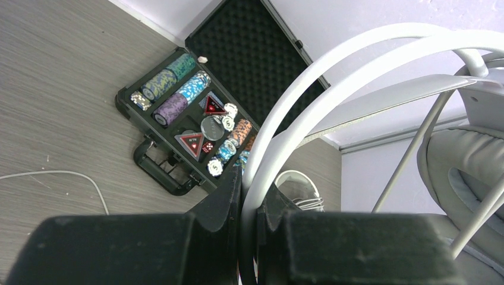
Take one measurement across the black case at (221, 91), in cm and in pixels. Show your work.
Physical span ≈ 41.3 cm
Edges: (137, 165), (291, 32)
Apparent span = √((291 − 137)² + (165 − 32)²) = 203 px
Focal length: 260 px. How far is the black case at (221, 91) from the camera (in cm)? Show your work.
Distance = focal length × physical span / apparent span = 260 × 41.3 / 203 = 52.9 cm
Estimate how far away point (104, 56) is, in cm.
52.9
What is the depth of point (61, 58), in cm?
47.7
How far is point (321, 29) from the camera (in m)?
0.592
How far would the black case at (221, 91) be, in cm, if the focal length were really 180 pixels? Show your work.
Distance = focal length × physical span / apparent span = 180 × 41.3 / 203 = 36.6 cm
